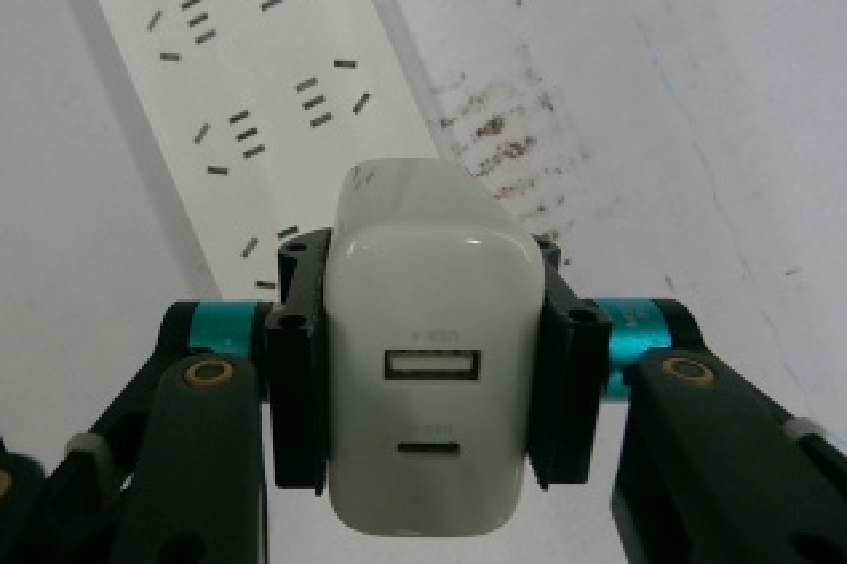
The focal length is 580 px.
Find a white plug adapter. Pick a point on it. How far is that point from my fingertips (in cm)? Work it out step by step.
Where the fingertips would meet: pixel (398, 276), depth ~ 11.2 cm
White plug adapter: pixel (434, 265), depth ~ 7.6 cm
Forward = object depth - fingertip depth = 7.6 - 11.2 = -3.6 cm
Right of the fingertips ~ 0.2 cm
Down from the fingertips ~ -0.3 cm
Distance = sqrt(forward**2 + right**2 + down**2) = sqrt((-3.6)**2 + 0.2**2 + (-0.3)**2) = 3.6 cm
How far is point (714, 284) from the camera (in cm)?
20.1
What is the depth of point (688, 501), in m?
0.055
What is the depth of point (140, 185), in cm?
23.4
